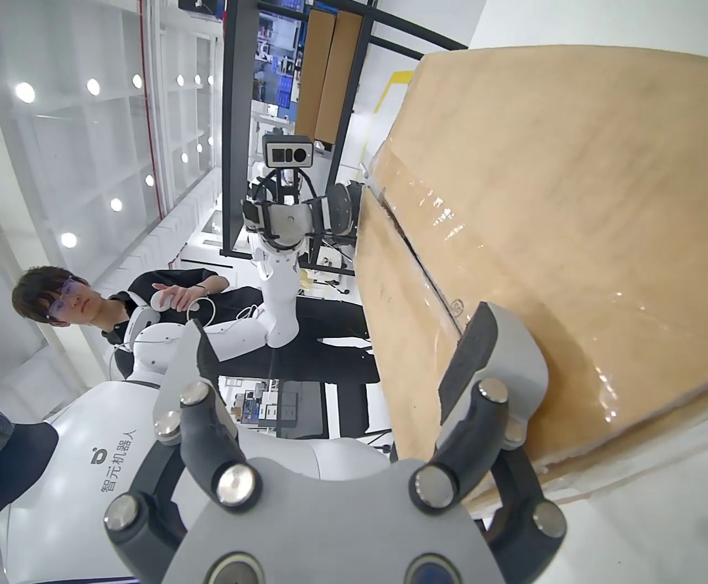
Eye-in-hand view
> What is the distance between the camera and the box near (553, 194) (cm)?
10.1
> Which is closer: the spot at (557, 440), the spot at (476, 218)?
spot at (557, 440)
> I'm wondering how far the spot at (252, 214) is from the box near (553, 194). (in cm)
28.8
